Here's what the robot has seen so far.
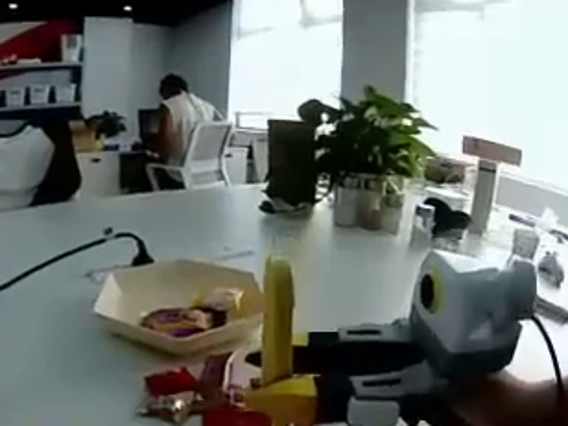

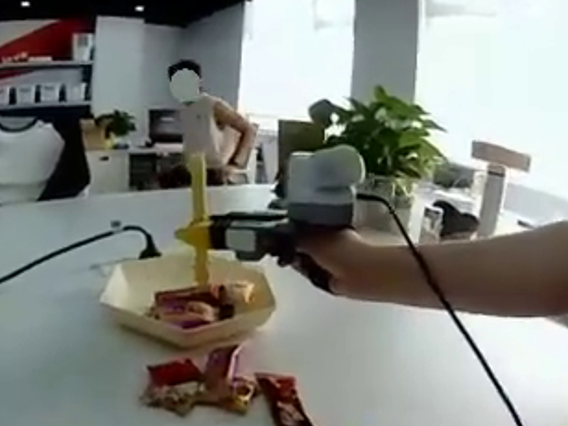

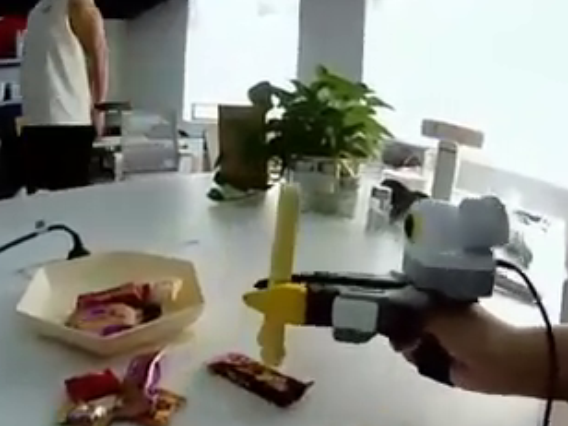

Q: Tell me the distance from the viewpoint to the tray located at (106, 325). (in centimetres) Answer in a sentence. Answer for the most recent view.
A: It's 32.6 centimeters away.
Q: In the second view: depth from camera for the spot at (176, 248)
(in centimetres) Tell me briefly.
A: Looks like 66.0 centimeters.
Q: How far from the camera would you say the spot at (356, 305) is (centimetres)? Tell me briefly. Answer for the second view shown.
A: About 51.2 centimeters.
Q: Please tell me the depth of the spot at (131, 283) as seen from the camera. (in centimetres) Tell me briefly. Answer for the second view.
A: About 47.0 centimeters from the camera.
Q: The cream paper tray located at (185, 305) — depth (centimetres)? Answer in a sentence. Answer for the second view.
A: It's roughly 40.0 centimeters from the lens.
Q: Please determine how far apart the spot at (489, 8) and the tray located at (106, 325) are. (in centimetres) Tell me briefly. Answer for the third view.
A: 259.7 centimeters or so.
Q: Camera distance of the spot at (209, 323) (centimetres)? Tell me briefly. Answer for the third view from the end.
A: Close to 40.0 centimeters.
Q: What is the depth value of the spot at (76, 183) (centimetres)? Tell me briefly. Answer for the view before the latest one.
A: About 105.8 centimeters.
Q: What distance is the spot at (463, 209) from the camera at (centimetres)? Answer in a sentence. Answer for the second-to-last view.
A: The camera is 109.7 centimeters from the spot at (463, 209).
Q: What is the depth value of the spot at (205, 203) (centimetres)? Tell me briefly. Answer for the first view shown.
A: Depth: 106.5 centimeters.
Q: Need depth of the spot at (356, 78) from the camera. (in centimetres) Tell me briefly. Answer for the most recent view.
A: 265.3 centimeters or so.
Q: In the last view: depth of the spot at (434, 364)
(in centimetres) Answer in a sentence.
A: That's 26.8 centimeters.
